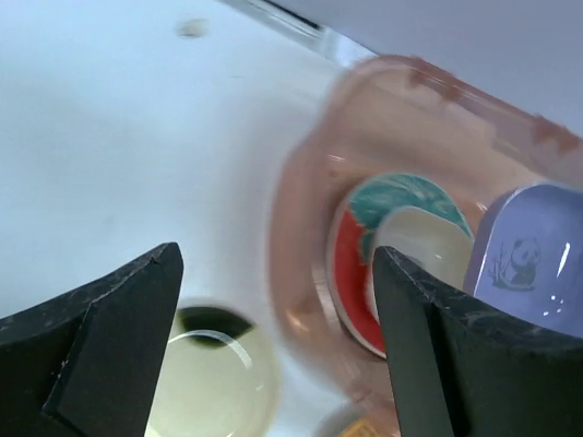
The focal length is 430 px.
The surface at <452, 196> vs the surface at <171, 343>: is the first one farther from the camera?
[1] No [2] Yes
[2]
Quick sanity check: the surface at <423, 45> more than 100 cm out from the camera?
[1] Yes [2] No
[2]
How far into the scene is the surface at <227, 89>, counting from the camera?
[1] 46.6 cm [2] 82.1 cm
[1]
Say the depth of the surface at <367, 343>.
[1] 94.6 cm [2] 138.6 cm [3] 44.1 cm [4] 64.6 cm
[3]
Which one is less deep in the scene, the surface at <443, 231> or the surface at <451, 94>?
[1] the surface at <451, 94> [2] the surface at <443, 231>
[1]
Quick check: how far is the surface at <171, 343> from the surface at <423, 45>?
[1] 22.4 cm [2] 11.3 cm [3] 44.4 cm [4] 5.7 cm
[3]
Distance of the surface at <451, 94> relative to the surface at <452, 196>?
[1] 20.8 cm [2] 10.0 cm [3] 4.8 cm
[1]
